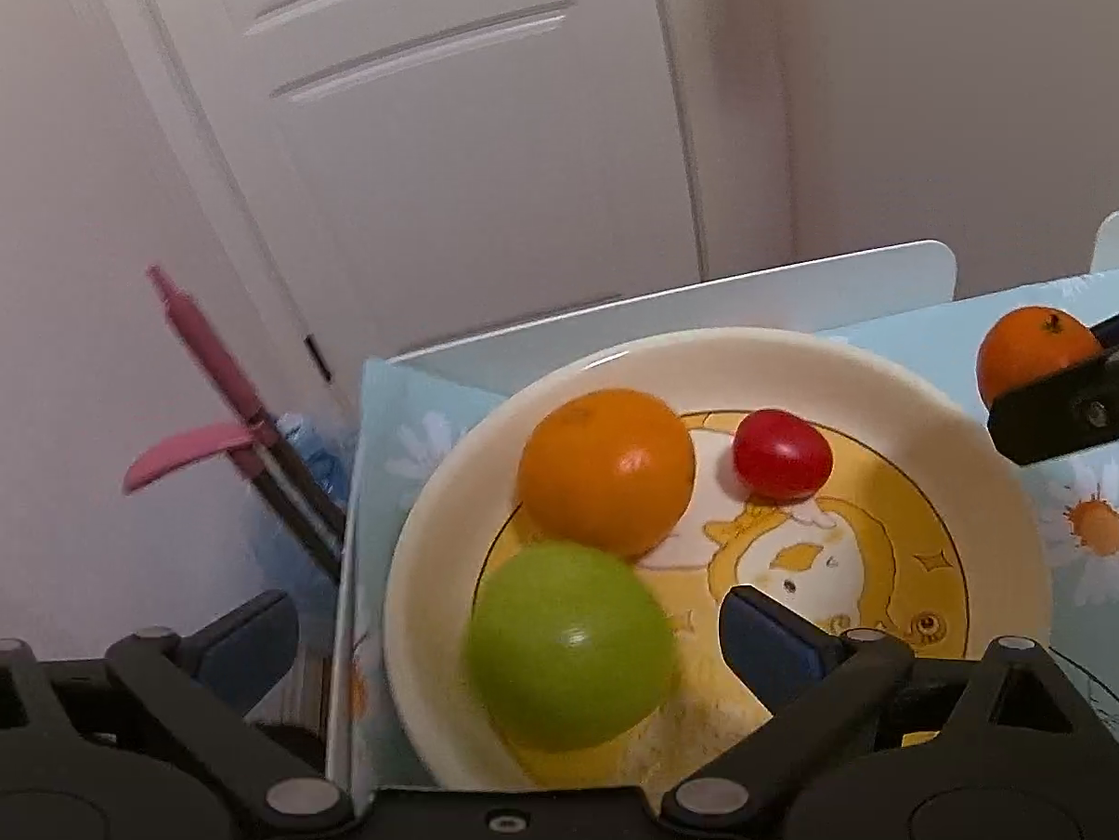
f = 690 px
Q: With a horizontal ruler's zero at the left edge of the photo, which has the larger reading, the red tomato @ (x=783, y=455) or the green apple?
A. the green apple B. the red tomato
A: B
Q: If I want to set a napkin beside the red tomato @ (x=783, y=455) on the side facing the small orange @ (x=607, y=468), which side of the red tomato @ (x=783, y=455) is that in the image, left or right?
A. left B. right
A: A
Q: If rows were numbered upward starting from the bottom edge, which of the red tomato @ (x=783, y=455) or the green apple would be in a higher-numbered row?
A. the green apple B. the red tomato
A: B
